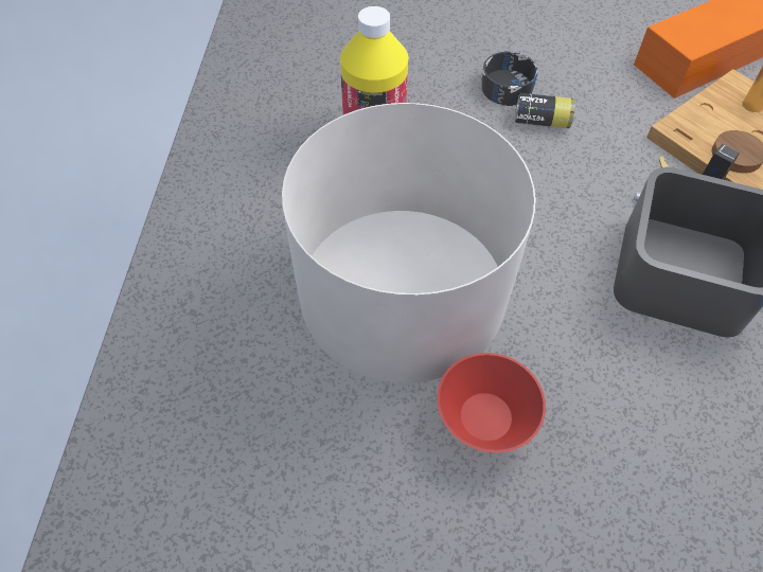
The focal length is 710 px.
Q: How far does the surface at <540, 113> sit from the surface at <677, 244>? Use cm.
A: 20.4 cm
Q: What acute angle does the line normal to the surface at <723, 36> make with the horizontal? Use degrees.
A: 90 deg
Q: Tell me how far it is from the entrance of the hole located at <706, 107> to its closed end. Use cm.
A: 0.3 cm
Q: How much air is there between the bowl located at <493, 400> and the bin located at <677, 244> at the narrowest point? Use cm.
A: 13.6 cm
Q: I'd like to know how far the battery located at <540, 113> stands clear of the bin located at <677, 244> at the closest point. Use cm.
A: 12.9 cm
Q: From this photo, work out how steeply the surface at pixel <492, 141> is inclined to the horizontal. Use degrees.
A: 90 deg
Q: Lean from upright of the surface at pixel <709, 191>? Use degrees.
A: 0 deg
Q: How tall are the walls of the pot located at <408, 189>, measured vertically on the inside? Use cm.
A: 14.2 cm
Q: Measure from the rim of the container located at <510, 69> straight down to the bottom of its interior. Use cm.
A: 2.4 cm
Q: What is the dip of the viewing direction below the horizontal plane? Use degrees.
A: 56 deg
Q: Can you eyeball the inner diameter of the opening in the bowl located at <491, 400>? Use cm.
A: 8.4 cm
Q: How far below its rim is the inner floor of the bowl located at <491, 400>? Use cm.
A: 3.2 cm
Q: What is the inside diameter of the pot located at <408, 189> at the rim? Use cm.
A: 19.7 cm
